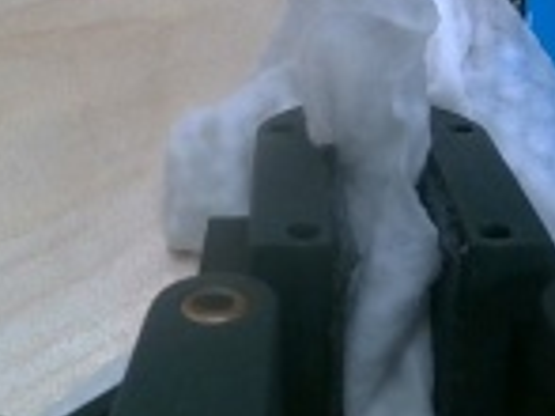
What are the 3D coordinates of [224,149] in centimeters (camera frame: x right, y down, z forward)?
(-0.6, -0.7, 9.7)

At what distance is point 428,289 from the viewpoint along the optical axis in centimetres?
8.2

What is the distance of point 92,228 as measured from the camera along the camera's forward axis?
118 mm

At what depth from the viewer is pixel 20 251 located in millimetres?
117

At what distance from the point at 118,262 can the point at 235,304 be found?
0.051m

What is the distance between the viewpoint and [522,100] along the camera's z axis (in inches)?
3.67

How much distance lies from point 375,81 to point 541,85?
0.026 meters

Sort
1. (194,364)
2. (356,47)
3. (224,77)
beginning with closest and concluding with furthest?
(194,364), (356,47), (224,77)

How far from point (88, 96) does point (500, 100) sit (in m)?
0.064

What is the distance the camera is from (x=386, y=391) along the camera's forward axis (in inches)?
3.29

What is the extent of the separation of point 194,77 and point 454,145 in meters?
0.055

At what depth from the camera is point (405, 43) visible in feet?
0.271

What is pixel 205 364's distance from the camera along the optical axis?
0.063 m

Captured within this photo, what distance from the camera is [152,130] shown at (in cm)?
12.4

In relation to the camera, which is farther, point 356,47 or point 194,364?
point 356,47

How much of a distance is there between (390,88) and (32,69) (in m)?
0.067

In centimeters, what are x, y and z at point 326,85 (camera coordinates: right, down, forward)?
(0.5, -1.3, 8.6)

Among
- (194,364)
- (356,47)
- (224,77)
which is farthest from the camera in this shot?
(224,77)

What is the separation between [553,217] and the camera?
90mm

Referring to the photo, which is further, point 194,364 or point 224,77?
point 224,77

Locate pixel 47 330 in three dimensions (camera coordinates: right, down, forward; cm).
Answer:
(-3.1, 1.6, 11.3)

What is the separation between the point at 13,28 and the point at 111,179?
1.22 inches
